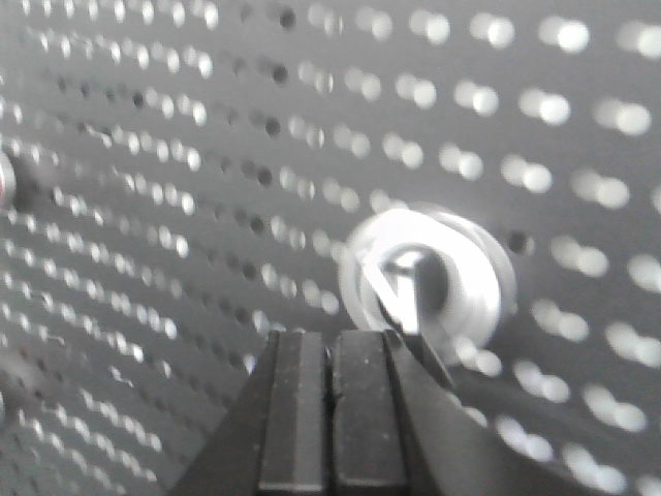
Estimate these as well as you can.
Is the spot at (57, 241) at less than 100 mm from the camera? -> nope
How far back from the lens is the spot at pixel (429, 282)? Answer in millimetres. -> about 153 mm
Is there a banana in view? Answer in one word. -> No
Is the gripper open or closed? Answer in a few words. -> Closed, or nearly so.
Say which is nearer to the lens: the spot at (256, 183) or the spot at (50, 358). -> the spot at (256, 183)
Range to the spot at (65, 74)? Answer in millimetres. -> about 227 mm
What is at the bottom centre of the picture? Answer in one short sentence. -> It is the robot's dark gripper fingers.
